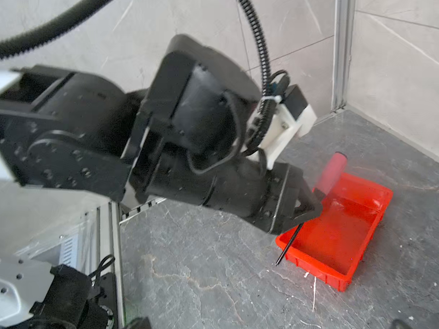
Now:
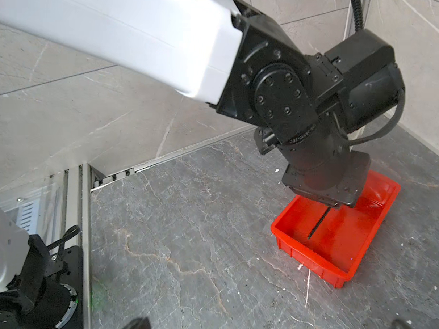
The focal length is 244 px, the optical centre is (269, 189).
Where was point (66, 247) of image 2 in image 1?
[102, 274]
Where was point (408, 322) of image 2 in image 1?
[410, 318]
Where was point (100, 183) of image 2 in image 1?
[127, 215]
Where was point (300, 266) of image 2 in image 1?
[306, 274]
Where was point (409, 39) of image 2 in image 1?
[392, 57]
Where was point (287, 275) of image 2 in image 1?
[294, 283]
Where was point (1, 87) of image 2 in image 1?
hidden
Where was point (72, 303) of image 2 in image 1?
[110, 322]
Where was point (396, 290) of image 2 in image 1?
[397, 289]
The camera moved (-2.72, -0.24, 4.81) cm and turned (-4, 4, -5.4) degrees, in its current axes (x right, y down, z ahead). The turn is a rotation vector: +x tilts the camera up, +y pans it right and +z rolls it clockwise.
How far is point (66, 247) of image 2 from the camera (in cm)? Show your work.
Match in image 1: (102, 274)
Lens distortion: small, but non-square pixels can throw off triangulation
Estimated depth ≈ 43.3 cm
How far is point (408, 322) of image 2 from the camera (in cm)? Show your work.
Match in image 1: (410, 318)
Lens distortion: small, but non-square pixels can throw off triangulation
Estimated depth ≈ 34.0 cm
